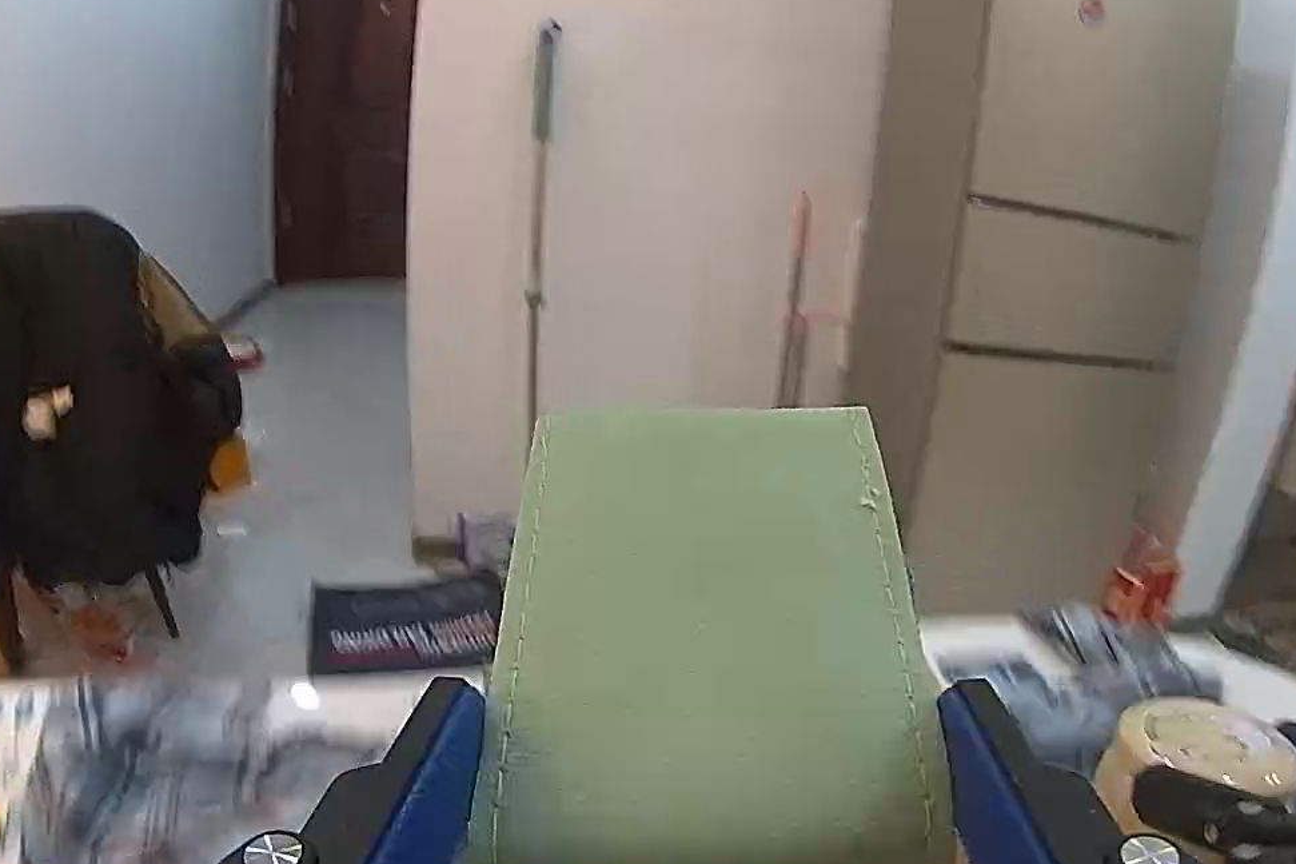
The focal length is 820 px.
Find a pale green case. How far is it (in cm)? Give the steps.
Pixel: (708, 685)
Endpoints: (498, 646), (919, 644)
Apparent size = sqrt((919 - 498)^2 + (646 - 644)^2) = 421 px
Actual size: about 6.8 cm
Distance from the camera = focal length * actual size / apparent size = 820 * 6.8 / 421 = 13.2 cm
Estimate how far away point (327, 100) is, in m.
3.537
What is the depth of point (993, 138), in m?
1.157
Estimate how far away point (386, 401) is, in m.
2.656
